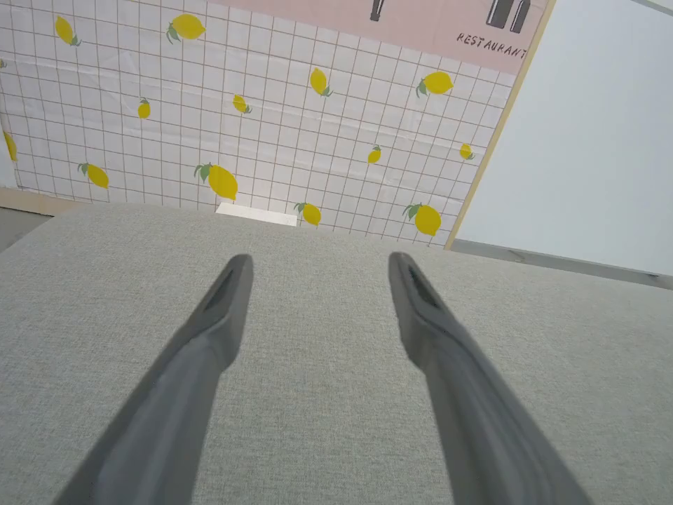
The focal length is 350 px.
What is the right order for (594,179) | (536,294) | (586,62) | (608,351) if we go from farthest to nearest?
(594,179) > (586,62) > (536,294) > (608,351)

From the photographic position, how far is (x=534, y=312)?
0.403m

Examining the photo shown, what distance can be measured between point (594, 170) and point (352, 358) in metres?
1.276

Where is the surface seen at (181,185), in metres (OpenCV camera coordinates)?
(-0.431, -0.188, 0.924)

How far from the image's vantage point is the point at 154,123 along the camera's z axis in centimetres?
83.0

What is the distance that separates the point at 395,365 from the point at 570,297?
0.306m

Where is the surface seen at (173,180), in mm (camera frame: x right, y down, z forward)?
(-452, -200, 915)

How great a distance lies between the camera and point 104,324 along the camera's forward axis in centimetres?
25.4

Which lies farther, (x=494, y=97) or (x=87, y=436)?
(x=494, y=97)

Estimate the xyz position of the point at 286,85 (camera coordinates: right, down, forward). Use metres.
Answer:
(-0.121, -0.405, 0.813)

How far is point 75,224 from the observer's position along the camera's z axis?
375 millimetres

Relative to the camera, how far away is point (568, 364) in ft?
1.099

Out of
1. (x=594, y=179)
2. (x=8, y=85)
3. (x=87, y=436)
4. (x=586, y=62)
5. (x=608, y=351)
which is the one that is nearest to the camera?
(x=87, y=436)

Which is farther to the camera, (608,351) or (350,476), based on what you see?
(608,351)

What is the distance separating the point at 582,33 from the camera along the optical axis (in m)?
0.957

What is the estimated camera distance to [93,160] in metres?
0.869

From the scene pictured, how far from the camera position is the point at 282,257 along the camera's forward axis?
1.277ft

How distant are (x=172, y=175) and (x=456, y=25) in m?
0.797

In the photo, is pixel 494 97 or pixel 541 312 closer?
pixel 541 312

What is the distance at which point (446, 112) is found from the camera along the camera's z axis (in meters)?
0.877

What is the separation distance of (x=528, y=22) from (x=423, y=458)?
950 mm

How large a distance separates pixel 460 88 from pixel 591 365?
28.45 inches

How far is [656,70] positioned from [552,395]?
124.2 cm
